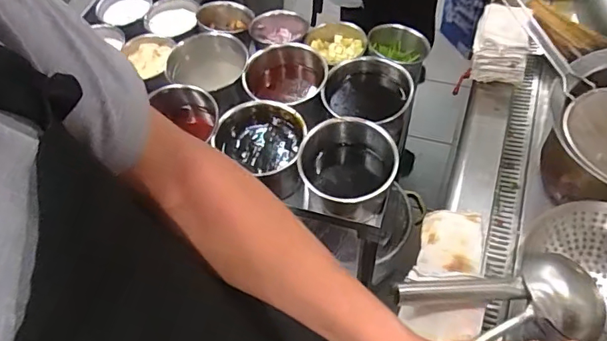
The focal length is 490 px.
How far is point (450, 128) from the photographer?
2103 millimetres

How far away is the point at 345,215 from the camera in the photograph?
2.691 feet

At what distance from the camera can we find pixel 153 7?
107.2 cm

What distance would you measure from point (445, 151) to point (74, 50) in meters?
1.684

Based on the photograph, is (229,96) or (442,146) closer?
(229,96)

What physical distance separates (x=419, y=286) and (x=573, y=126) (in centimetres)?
34.6

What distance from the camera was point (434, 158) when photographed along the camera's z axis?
1.851 m

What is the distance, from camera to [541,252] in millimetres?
749

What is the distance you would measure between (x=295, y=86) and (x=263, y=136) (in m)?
0.168

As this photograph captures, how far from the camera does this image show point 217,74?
3.311ft

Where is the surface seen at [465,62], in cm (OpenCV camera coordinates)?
(70.0, -46.7, 212.3)

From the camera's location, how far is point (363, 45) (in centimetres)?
97.0

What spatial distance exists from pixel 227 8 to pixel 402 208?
592 mm

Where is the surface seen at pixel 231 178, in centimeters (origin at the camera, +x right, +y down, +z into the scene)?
(-5.9, 0.6, 40.4)

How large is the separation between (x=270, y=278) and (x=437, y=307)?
364mm

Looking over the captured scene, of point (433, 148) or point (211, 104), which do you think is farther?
point (433, 148)

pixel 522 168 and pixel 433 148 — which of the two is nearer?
pixel 522 168

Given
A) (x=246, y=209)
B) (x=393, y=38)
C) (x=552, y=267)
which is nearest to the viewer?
(x=246, y=209)

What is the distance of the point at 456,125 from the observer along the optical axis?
2030mm

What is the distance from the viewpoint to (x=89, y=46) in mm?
291

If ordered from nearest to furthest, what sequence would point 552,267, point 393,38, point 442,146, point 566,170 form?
point 552,267 < point 566,170 < point 393,38 < point 442,146

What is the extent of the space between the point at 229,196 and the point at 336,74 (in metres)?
0.570

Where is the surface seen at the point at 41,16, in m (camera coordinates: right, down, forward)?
(-0.136, -0.080, 0.256)
